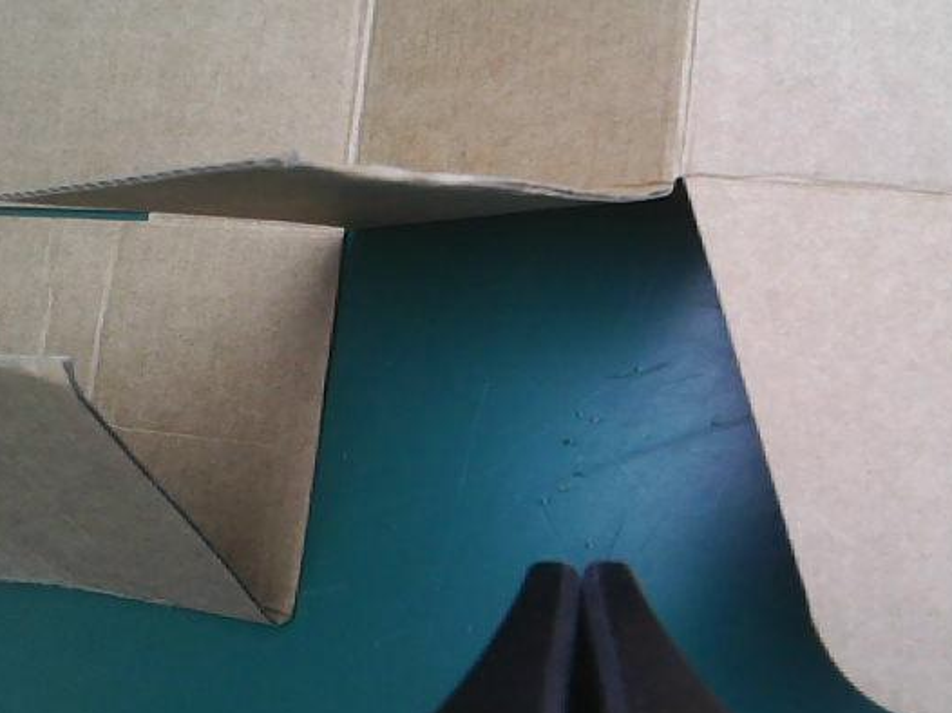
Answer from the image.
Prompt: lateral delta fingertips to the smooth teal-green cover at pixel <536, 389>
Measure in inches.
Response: 0.4in to the left

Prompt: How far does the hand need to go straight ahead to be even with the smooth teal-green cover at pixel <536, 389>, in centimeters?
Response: 11.7cm

